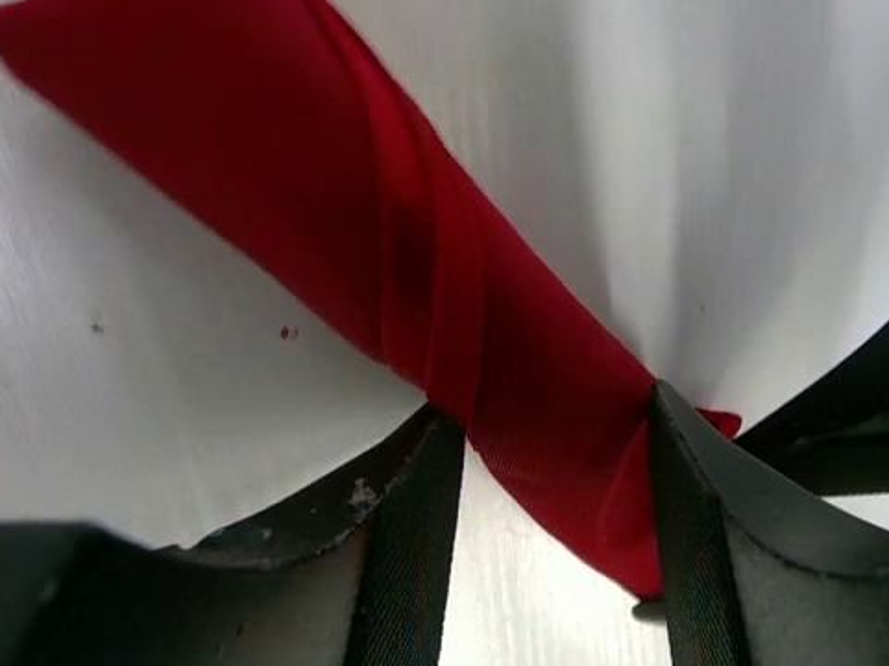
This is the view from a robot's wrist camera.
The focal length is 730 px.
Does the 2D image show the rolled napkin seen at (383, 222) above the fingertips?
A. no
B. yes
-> B
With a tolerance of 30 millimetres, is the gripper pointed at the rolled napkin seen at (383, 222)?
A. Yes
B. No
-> B
